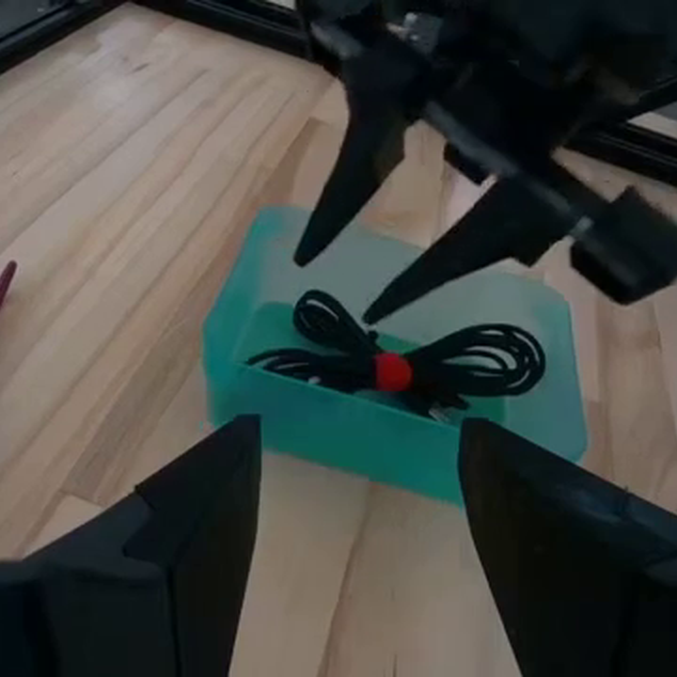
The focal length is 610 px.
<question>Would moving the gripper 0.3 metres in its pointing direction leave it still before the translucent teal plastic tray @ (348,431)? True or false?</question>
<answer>False.</answer>
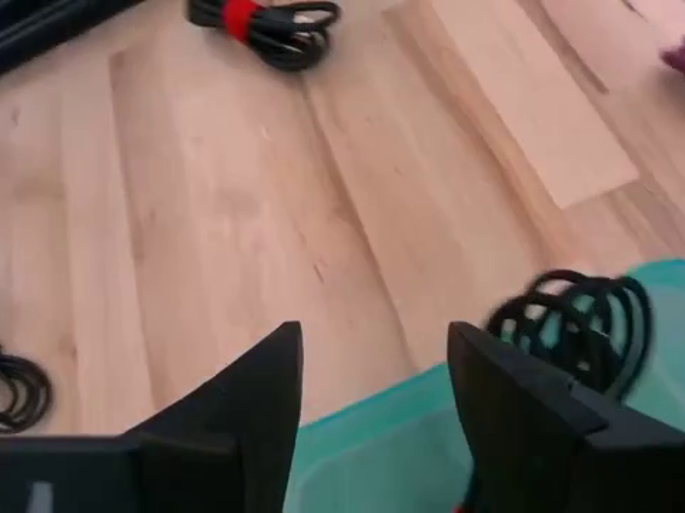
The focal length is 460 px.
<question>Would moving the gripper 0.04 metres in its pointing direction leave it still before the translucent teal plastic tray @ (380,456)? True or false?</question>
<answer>True.</answer>
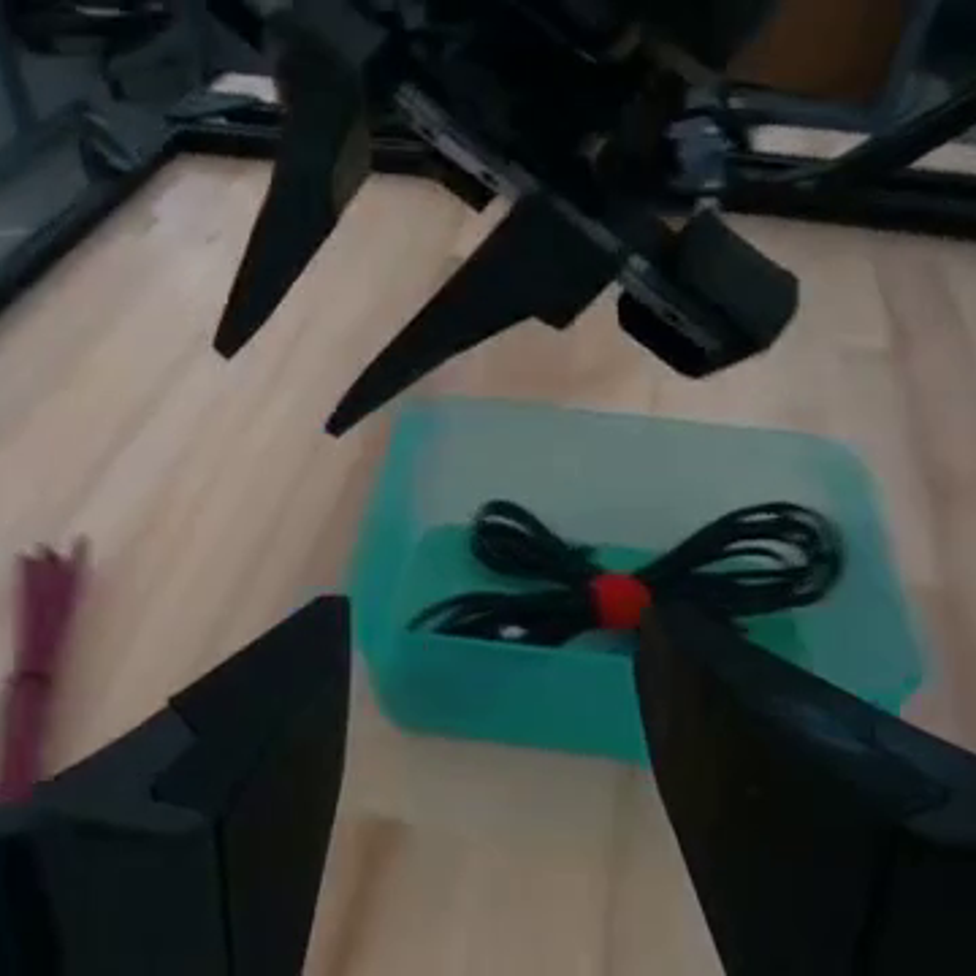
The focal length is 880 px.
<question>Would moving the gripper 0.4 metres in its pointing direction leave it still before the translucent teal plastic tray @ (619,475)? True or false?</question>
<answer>False.</answer>
